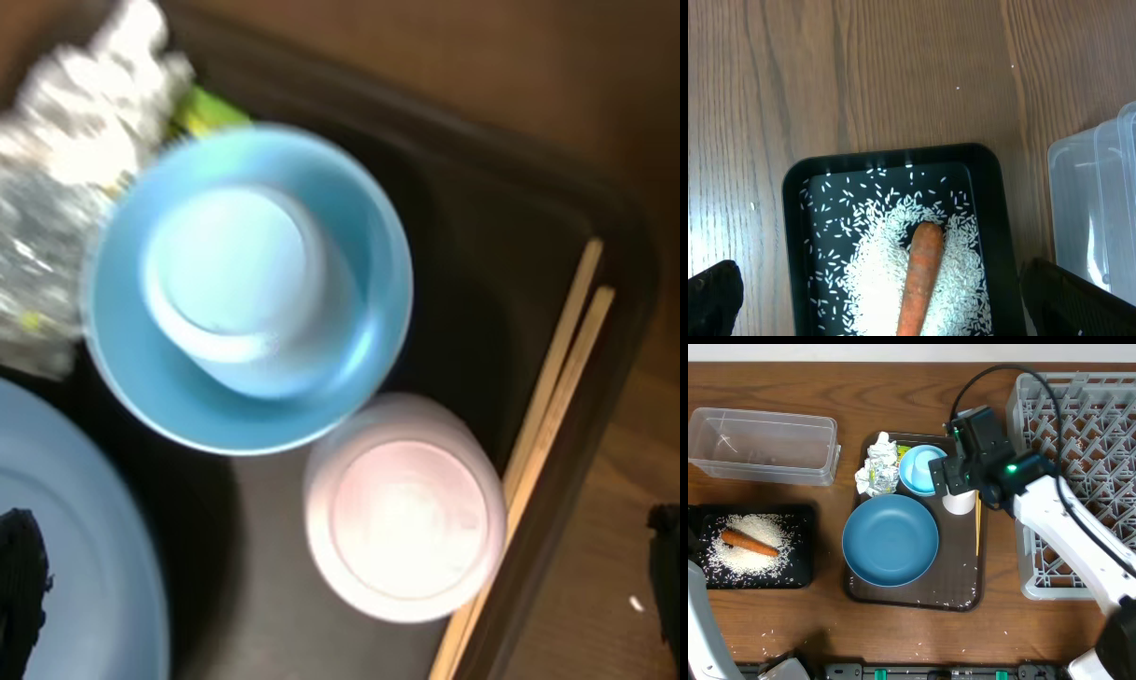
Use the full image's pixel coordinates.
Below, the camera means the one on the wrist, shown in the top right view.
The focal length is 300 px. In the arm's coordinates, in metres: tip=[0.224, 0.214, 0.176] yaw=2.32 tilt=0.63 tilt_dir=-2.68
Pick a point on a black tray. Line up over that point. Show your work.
Black tray: pixel (793, 215)
Where the gripper would land: (836, 234)
Error right in the picture ~ -0.037 m
Error up in the picture ~ 0.017 m
Picture right, in the arm's axes = (cos(yaw), sin(yaw)) = (cos(2.32), sin(2.32)) = (-0.681, 0.732)
Picture up, in the arm's axes = (-sin(yaw), cos(yaw)) = (-0.732, -0.681)
Move = error right * picture right + error up * picture up = -0.037 * (-0.681, 0.732) + 0.017 * (-0.732, -0.681) = (0.013, -0.039) m
Target = tip + move = (0.224, 0.214) + (0.013, -0.039) = (0.237, 0.175) m
Length of the move = sqrt(0.013**2 + (-0.039)**2) = 0.041 m
Lined up to begin with (within 0.02 m)? 0.041 >= 0.02, so no
